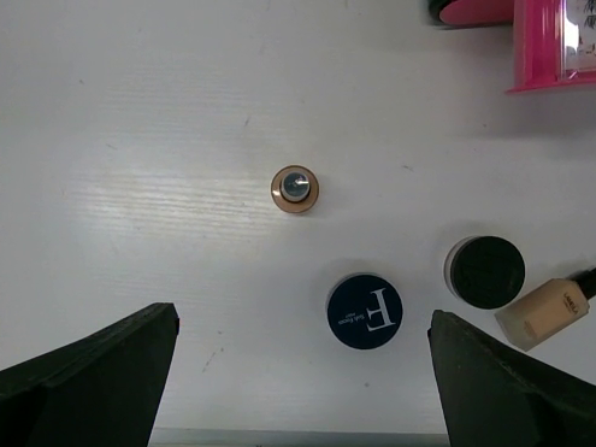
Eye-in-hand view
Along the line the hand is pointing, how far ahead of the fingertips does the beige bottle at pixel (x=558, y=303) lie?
5.7 inches
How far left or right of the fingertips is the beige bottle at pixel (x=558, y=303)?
right 8.1 inches
